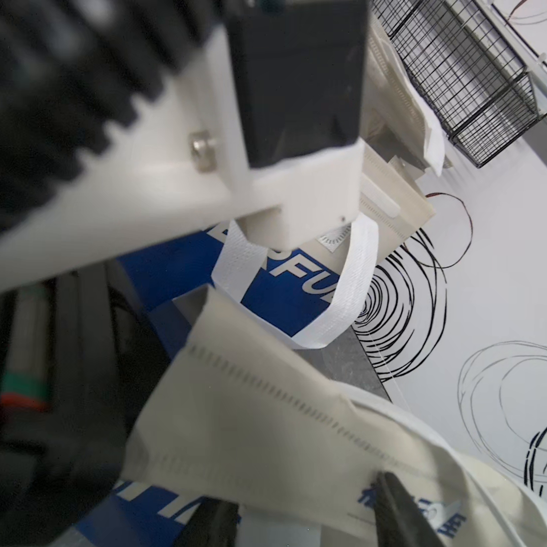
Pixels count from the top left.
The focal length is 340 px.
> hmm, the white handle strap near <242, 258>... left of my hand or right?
left
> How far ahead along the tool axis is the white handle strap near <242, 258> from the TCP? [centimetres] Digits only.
11.3
